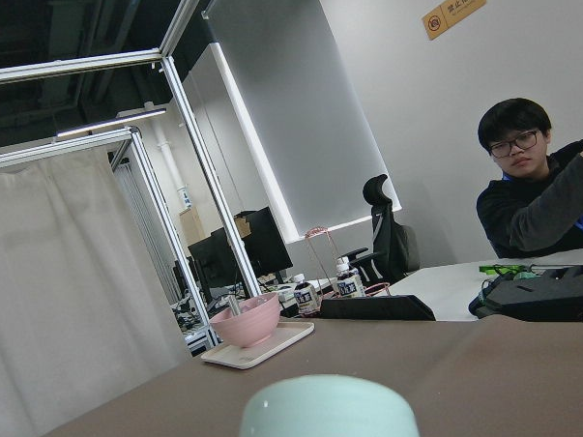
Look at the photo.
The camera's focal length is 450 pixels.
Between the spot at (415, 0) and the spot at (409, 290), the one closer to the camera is the spot at (409, 290).
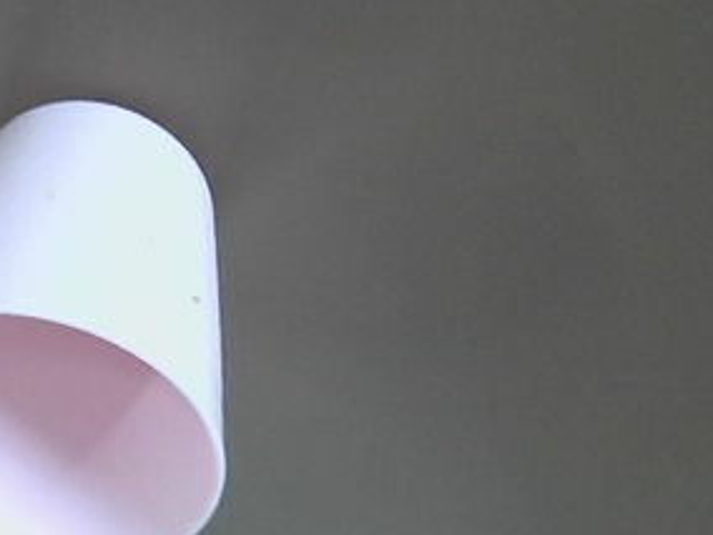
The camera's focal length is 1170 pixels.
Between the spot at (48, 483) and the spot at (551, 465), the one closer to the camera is the spot at (48, 483).
